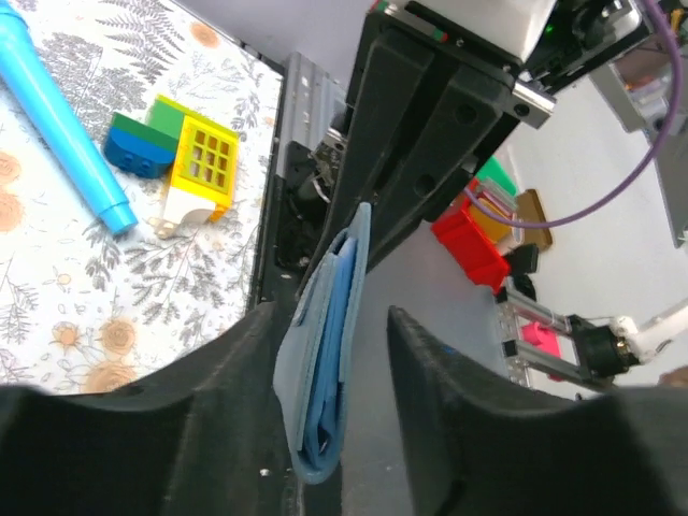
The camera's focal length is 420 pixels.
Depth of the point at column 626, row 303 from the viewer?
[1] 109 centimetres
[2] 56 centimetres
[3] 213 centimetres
[3] 213 centimetres

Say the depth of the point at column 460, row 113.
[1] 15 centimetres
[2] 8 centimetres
[1] 15 centimetres

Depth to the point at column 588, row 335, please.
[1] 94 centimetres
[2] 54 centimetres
[1] 94 centimetres

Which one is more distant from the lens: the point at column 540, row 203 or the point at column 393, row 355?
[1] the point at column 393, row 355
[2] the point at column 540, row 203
[2] the point at column 540, row 203

